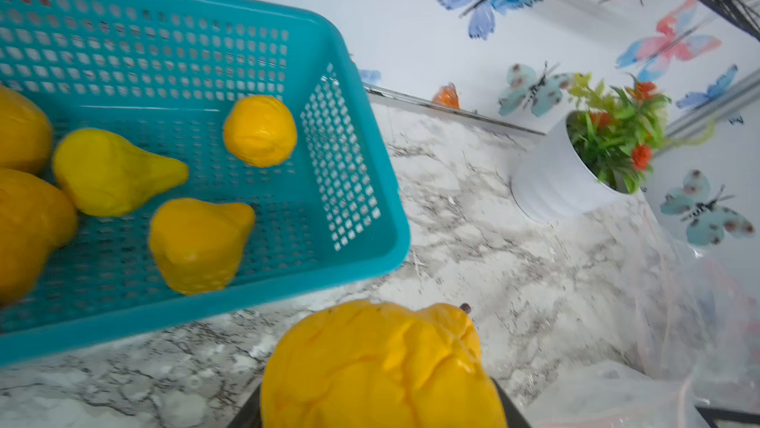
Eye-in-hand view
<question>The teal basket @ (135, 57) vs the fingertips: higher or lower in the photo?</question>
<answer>higher</answer>
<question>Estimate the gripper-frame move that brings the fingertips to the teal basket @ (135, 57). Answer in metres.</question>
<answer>left: 0.211m, up: 0.084m and forward: 0.251m</answer>
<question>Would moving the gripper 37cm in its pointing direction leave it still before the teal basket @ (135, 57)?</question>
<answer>nope</answer>
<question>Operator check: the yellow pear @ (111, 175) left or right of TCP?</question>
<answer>left</answer>
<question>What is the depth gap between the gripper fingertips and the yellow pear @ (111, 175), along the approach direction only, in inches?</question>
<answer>6.3in</answer>
